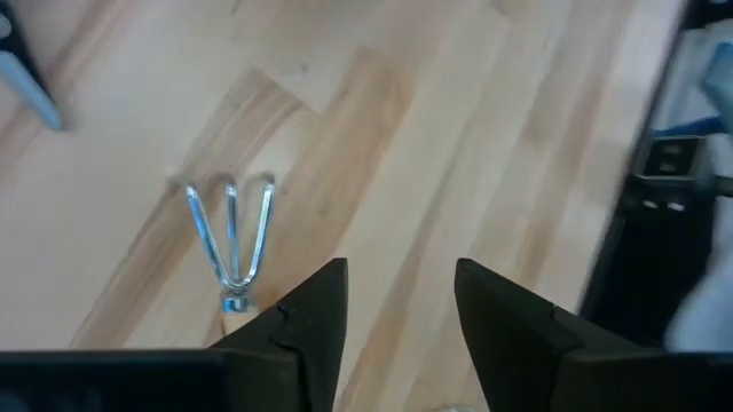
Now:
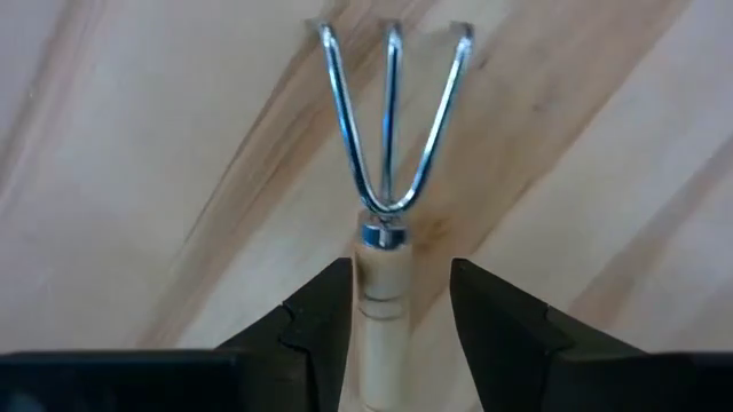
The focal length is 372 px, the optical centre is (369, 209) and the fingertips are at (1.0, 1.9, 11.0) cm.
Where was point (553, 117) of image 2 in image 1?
[331, 217]
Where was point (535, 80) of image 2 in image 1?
[316, 198]
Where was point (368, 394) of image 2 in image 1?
out of view
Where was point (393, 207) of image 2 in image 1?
[242, 283]
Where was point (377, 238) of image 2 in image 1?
[234, 305]
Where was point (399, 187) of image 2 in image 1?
[244, 270]
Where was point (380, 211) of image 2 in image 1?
[235, 287]
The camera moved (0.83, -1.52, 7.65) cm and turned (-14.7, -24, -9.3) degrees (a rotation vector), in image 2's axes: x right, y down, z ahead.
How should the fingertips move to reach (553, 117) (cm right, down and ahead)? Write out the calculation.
Match in image 1: (331, 217)
Lens distortion: small
Corrected for the turn = (331, 217) rotated by (14.7, 24, 9.3) degrees = (500, 124)
Shift in x = 500 - 553 = -53 px
Pixels from centre = 500 - 369 = 131 px
Depth = (focal length · move right - pixels from centre · move ahead) / shift = (372 · 0.83 - 131 · 7.65) / (-53) = (308.76 - 1002.15) / (-53) = -693.39 / (-53) = 13.1 cm
Right of the camera = (x - centre x) · depth / focal length = (553 - 369) · 13.1 / 372 = 6.5 cm
Down from the camera = (y - centre y) · depth / focal length = (117 - 209) · 13.1 / 372 = -3.2 cm
From the fingertips = (right, down, depth) - fingertips = (6.5, -3.2, 13.1) - (1.0, 1.9, 11.0) = (5.5, -5.1, 2.1) cm
Is that point where the fingertips would close? no
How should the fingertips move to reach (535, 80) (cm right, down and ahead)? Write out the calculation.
Match in image 1: (316, 198)
Lens distortion: small
Corrected for the turn = (316, 198) rotated by (14.7, 24, 9.3) degrees = (487, 101)
Shift in x = 487 - 535 = -48 px
Pixels from centre = 487 - 369 = 118 px
Depth = (focal length · move right - pixels from centre · move ahead) / shift = (372 · 0.83 - 118 · 7.65) / (-48) = (308.76 - 902.7) / (-48) = -593.94 / (-48) = 12.4 cm
Right of the camera = (x - centre x) · depth / focal length = (535 - 369) · 12.4 / 372 = 5.5 cm
Down from the camera = (y - centre y) · depth / focal length = (80 - 209) · 12.4 / 372 = -4.3 cm
From the fingertips = (right, down, depth) - fingertips = (5.5, -4.3, 12.4) - (1.0, 1.9, 11.0) = (4.5, -6.2, 1.4) cm
Is that point where the fingertips would close? no
